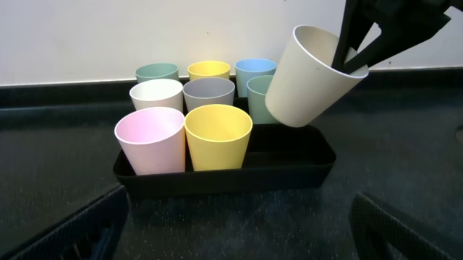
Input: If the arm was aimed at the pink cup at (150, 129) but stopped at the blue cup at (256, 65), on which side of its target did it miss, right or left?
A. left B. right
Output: B.
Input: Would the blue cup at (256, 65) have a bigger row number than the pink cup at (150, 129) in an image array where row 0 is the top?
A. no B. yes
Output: A.
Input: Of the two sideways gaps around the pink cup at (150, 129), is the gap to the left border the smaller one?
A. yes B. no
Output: A.
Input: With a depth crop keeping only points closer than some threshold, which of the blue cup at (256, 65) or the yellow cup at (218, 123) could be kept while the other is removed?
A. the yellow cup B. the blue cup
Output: A.
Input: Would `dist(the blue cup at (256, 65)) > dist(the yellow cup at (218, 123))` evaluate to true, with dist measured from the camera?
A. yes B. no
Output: A.
